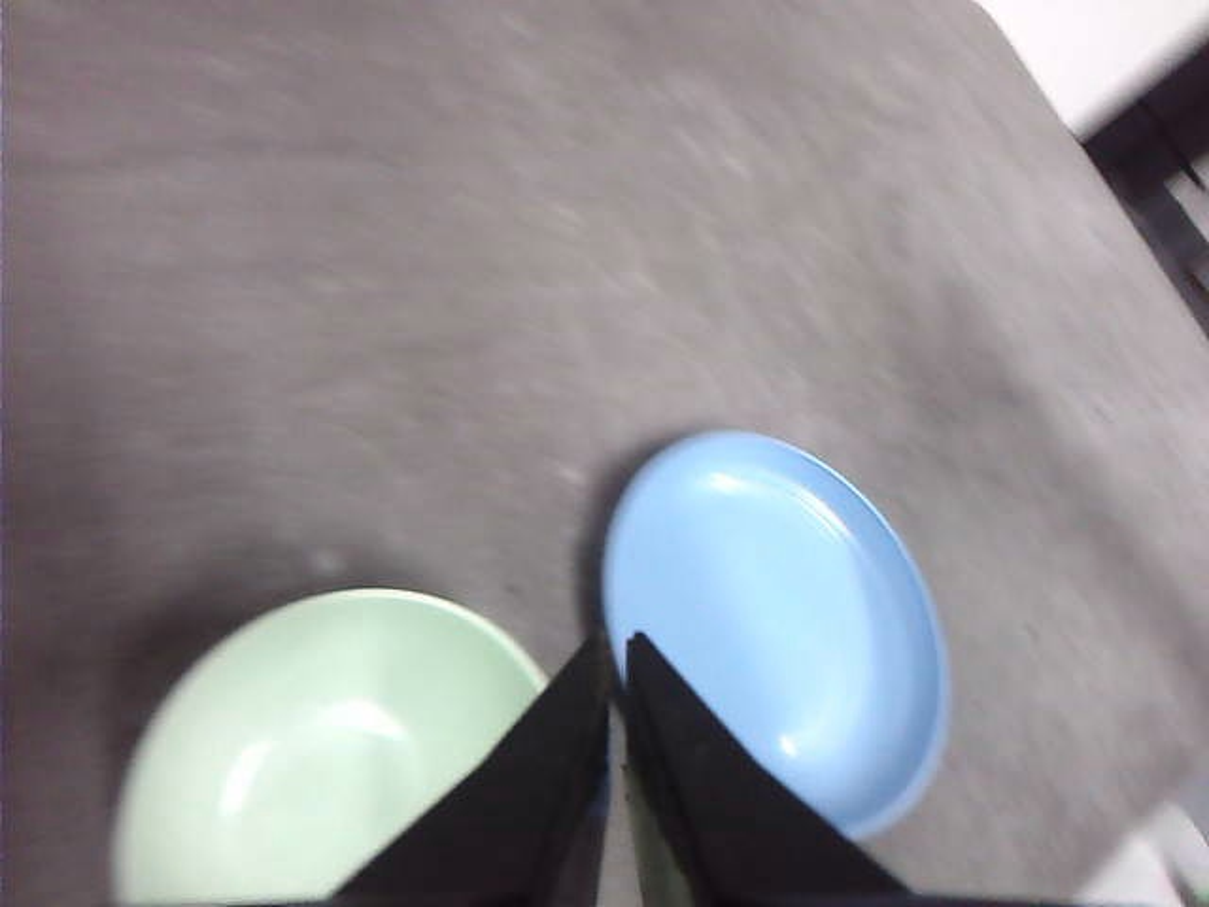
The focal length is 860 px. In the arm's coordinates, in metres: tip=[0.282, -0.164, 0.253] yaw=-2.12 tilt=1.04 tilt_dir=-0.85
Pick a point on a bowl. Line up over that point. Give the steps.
Bowl: pixel (331, 745)
Where the gripper would land: (324, 893)
Gap right in the image ≈ -0.006 m
Gap up in the image ≈ 0.049 m
Image right, in the arm's axes = (cos(yaw), sin(yaw)) = (cos(-2.12), sin(-2.12)) = (-0.522, -0.853)
Image up, in the arm's axes = (-sin(yaw), cos(yaw)) = (0.853, -0.522)
Move = gap right * image right + gap up * image up = -0.006 * (-0.522, -0.853) + 0.049 * (0.853, -0.522) = (0.045, -0.020) m
Target = tip + move = (0.282, -0.164) + (0.045, -0.020) = (0.327, -0.184) m
Distance to move = sqrt(0.045^2 + (-0.020)^2) = 0.049 m
Lined up to begin with (within 0.02 m)? 0.049 >= 0.02, so no
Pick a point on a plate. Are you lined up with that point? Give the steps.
Plate: pixel (777, 626)
Where the gripper would land: (324, 893)
Gap right in the image ≈ 0.197 m
Gap up in the image ≈ 0.130 m
Image right, in the arm's axes = (cos(yaw), sin(yaw)) = (cos(-2.12), sin(-2.12)) = (-0.522, -0.853)
Image up, in the arm's axes = (-sin(yaw), cos(yaw)) = (0.853, -0.522)
Move = gap right * image right + gap up * image up = 0.197 * (-0.522, -0.853) + 0.130 * (0.853, -0.522) = (0.008, -0.236) m
Target = tip + move = (0.282, -0.164) + (0.008, -0.236) = (0.290, -0.400) m
Distance to move = sqrt(0.008^2 + (-0.236)^2) = 0.236 m
Lined up (within 0.02 m)? 0.236 >= 0.02, so no
